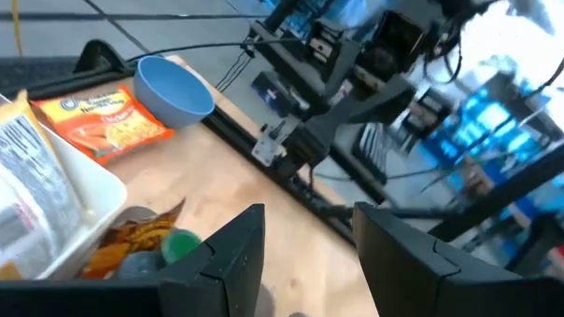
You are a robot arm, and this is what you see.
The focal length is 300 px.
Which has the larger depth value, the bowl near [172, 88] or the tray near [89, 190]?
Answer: bowl
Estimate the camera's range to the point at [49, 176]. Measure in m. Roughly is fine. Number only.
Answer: 0.27
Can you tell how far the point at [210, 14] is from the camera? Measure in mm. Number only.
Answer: 4136
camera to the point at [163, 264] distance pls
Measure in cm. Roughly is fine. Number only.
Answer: 25
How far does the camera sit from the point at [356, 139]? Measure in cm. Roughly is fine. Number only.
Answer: 108
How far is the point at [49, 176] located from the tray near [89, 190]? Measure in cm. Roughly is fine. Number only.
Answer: 5
